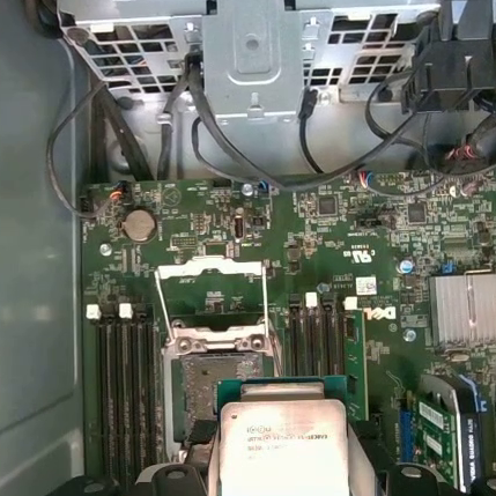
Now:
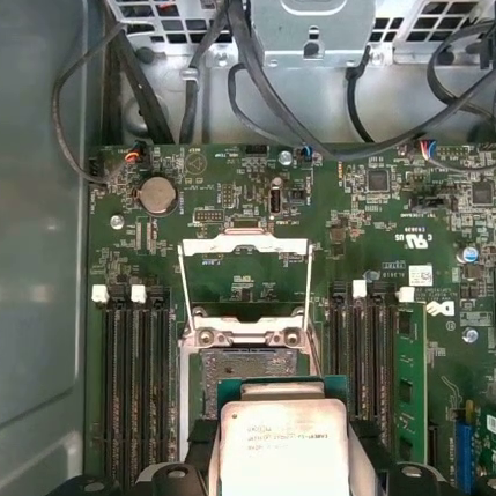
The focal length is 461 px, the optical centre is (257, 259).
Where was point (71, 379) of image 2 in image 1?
[71, 385]
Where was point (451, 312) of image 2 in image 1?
[393, 316]
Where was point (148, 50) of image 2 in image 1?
[127, 98]
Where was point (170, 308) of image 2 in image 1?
[153, 321]
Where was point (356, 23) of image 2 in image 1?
[289, 90]
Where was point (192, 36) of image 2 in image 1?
[164, 87]
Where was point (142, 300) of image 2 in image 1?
[129, 315]
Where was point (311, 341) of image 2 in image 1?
[273, 345]
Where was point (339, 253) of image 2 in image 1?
[296, 269]
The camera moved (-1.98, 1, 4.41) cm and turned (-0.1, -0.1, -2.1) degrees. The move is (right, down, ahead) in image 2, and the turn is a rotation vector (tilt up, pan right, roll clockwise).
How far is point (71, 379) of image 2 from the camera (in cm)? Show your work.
In image 1: (71, 385)
Lens distortion: small
Corrected for the turn = (71, 385) rotated by (0.1, 0.1, 2.1) degrees = (68, 377)
Parallax in x = 68 - 71 = -3 px, too small to triangulate
Depth by eye ~ 23.8 cm
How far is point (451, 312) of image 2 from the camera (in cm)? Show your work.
In image 1: (393, 316)
Lens distortion: small
Corrected for the turn = (393, 316) rotated by (0.1, 0.1, 2.1) degrees = (392, 320)
Parallax in x = 392 - 451 = -59 px
Pixels from centre = 392 - 257 = 135 px
Depth = (focal length * move right - pixels from centre * move ahead) / parallax = (461 * (-1.98) - 135 * 4.41) / (-59) = (-912.78 - 595.35) / (-59) = -1508.13 / (-59) = 25.6 cm
